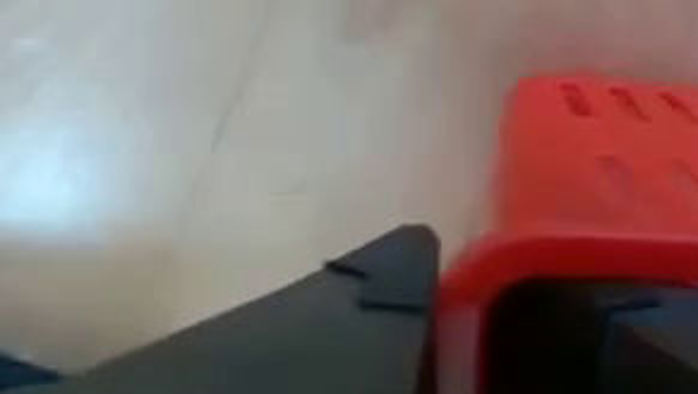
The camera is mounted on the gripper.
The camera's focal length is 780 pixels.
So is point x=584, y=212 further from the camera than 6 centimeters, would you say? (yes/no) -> Yes
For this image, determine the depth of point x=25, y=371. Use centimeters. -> 18.4 centimeters
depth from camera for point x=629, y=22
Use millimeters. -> 112 millimeters
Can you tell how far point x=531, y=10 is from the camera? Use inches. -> 4.4 inches
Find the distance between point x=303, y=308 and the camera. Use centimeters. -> 6.6 centimeters
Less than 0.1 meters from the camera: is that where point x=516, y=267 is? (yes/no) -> Yes
